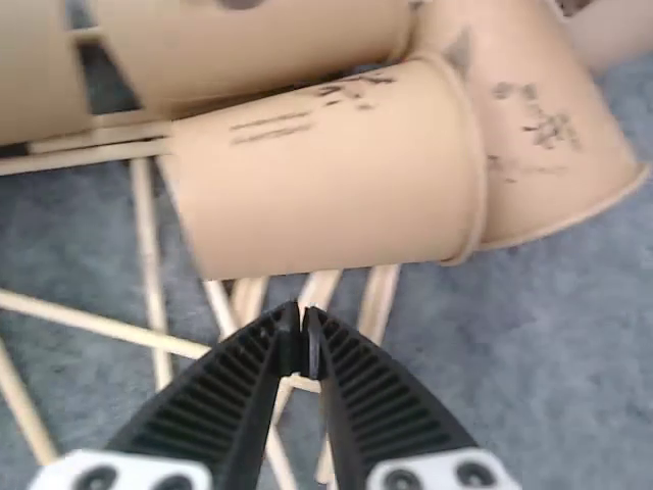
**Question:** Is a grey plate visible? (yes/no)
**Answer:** No

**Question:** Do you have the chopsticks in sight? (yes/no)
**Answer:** Yes

